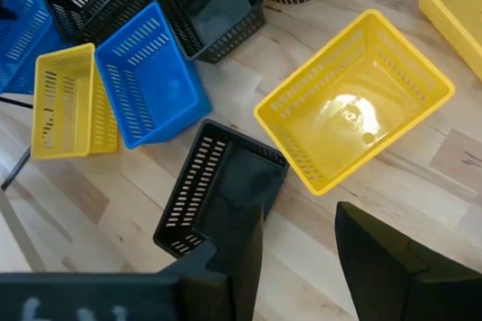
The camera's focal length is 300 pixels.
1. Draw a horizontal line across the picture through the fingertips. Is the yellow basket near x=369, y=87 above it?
Yes
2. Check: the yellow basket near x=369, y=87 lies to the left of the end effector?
No
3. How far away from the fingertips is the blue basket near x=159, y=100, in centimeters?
Around 37 cm
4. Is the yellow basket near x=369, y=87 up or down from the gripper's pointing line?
Up
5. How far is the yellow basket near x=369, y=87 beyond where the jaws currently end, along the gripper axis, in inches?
Around 9 in
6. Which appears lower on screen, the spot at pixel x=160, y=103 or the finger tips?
The finger tips
